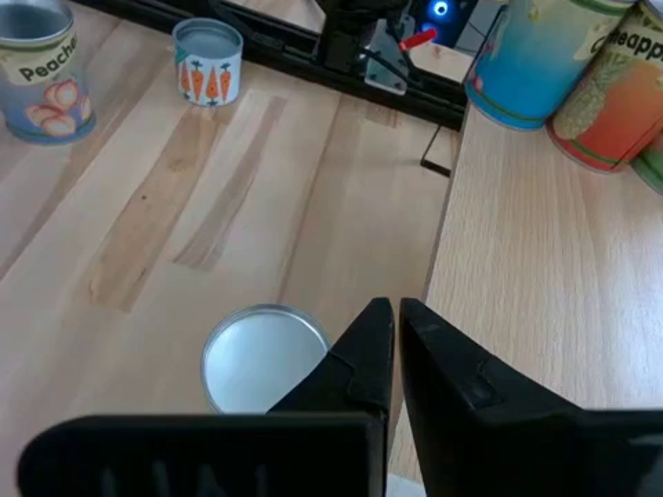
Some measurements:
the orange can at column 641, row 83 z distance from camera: 10.7 inches
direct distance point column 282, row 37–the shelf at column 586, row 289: 17.8 inches
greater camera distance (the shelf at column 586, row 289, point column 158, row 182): point column 158, row 182
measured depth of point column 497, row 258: 9.4 inches
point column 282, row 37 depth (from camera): 21.2 inches
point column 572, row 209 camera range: 10.9 inches
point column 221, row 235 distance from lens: 15.0 inches
